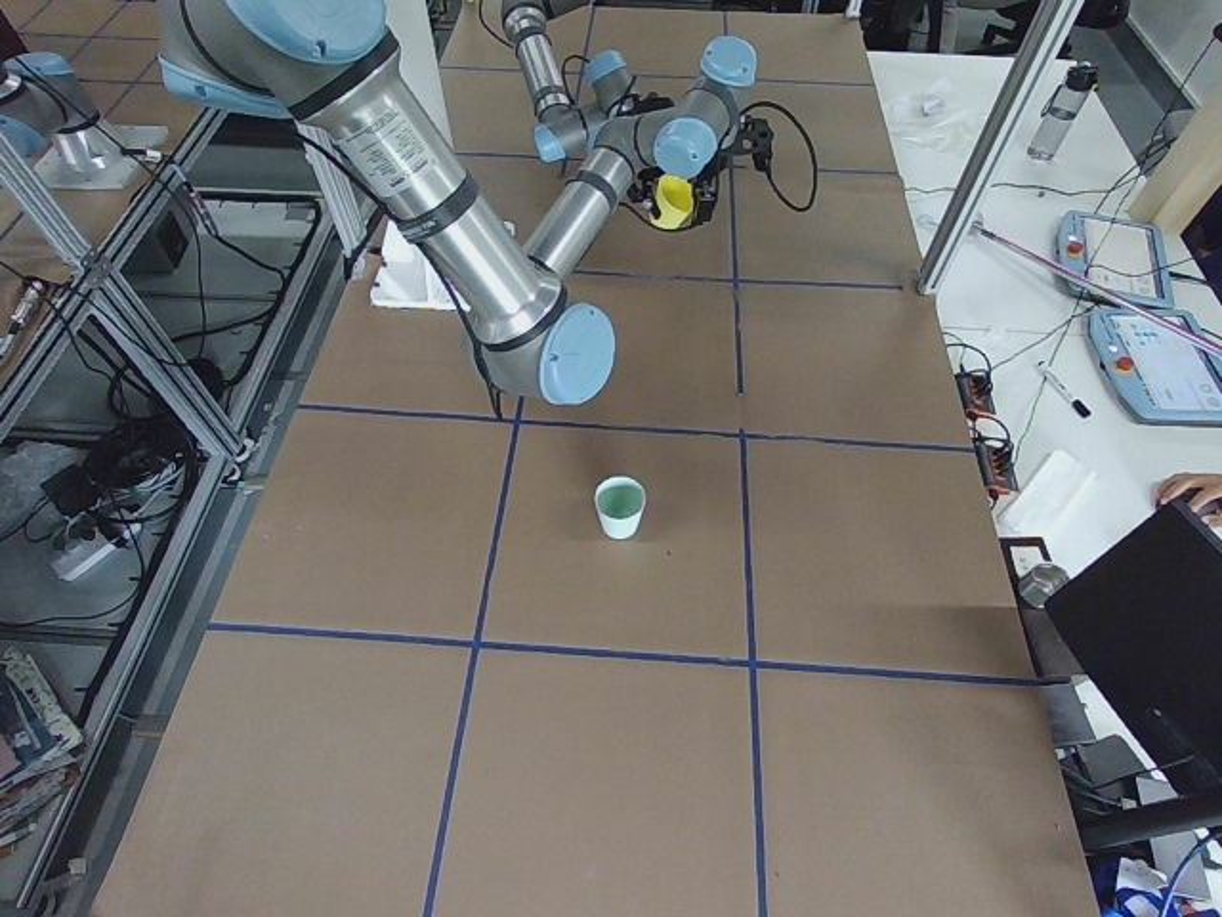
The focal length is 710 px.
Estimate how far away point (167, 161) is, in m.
1.753
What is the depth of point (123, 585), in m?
1.856
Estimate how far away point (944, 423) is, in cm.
125.5
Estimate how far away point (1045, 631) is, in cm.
105.6
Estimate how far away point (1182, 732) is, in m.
0.840
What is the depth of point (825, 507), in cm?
115.1
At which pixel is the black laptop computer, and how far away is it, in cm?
(1142, 623), 83.1 cm
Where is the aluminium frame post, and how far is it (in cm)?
(1053, 33), 101.7 cm
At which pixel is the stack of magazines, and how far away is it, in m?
(41, 746), 1.518 m
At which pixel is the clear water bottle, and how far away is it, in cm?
(1060, 111), 182.2 cm
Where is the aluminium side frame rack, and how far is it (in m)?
(149, 363), 1.759 m
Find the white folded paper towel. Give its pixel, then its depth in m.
(1062, 499), 1.264 m
